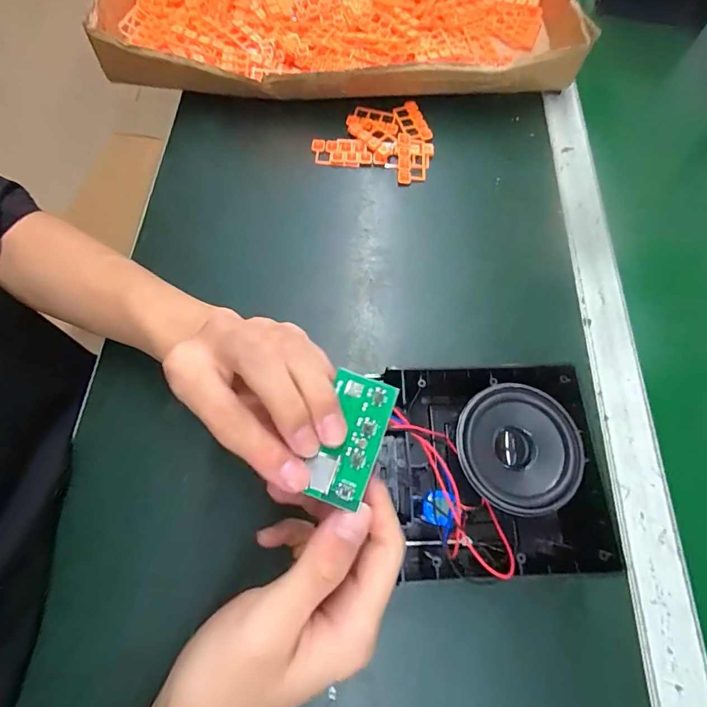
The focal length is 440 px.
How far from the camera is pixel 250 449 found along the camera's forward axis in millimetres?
190

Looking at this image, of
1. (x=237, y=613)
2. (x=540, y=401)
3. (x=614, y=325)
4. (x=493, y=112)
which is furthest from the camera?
(x=493, y=112)

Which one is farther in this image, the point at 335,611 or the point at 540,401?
the point at 540,401

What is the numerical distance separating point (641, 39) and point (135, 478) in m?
0.79

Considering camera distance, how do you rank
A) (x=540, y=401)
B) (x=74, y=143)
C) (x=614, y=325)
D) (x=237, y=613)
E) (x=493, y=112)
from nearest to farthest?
(x=237, y=613), (x=540, y=401), (x=614, y=325), (x=493, y=112), (x=74, y=143)

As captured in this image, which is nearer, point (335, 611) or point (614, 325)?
point (335, 611)

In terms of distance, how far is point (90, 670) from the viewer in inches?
11.40

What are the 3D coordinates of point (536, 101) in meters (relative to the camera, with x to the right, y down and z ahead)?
(0.200, -0.278, 0.436)

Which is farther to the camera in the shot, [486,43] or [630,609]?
[486,43]

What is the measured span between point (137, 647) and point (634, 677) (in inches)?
12.26

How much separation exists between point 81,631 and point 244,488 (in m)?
0.12

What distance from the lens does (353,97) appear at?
1.396 feet

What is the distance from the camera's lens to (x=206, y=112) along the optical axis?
1.408 ft

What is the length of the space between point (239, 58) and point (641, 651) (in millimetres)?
603

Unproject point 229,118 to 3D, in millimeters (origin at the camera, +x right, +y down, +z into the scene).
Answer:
(-129, -248, 432)

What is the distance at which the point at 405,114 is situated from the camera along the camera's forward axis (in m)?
0.43

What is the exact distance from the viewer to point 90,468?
33.3 cm

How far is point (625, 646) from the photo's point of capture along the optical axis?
303mm

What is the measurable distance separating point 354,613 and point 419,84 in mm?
441

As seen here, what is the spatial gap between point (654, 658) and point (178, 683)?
290 millimetres

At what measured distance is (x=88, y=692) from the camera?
0.938 feet

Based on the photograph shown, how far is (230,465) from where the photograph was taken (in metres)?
0.36

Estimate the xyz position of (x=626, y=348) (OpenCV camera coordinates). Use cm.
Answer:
(23.2, -0.7, 36.0)
